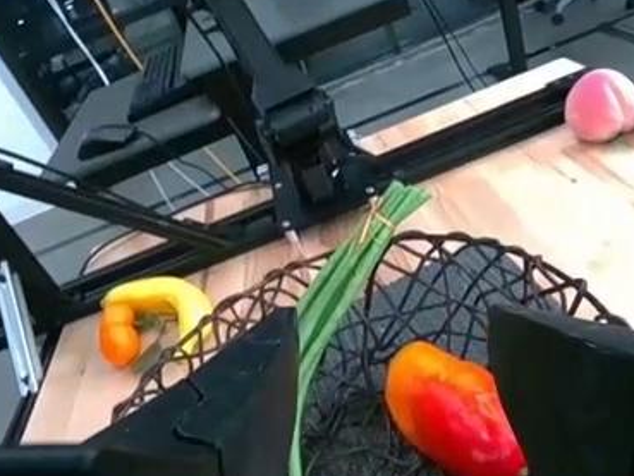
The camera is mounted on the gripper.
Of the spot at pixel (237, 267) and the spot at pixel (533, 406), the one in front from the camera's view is the spot at pixel (533, 406).
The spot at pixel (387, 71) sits 3545 millimetres from the camera.
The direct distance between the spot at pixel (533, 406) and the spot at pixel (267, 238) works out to 607 millimetres.
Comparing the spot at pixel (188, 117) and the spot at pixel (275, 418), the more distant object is the spot at pixel (188, 117).
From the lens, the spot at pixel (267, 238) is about 685 millimetres away.
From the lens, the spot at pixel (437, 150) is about 699 millimetres away.
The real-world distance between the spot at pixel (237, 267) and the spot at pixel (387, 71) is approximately 3131 millimetres.
